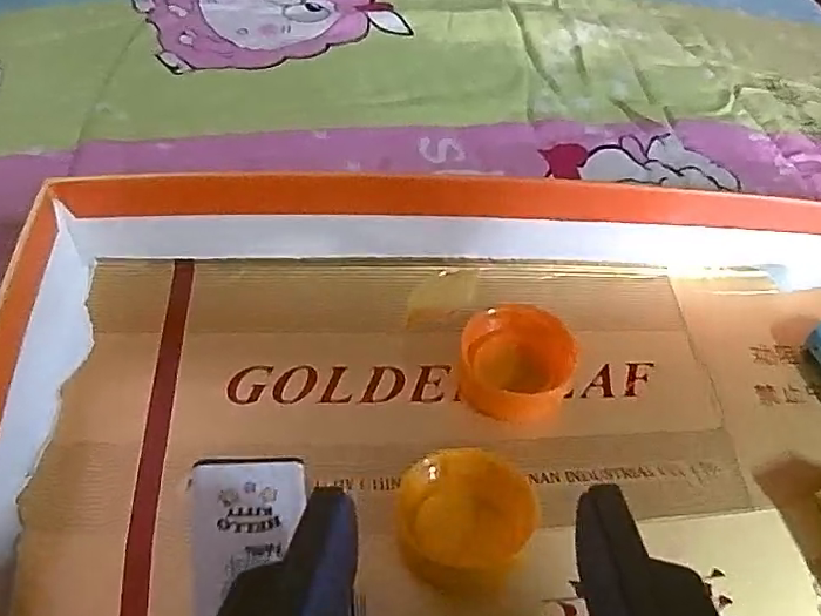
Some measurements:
Would a gripper moving from the white lighter to the yellow-orange cap at (466,520) need to go rightward in the frame?
yes
Would light from a torch held at the white lighter have to travel right or left across the picture to reach the yellow-orange cap at (466,520)?
right
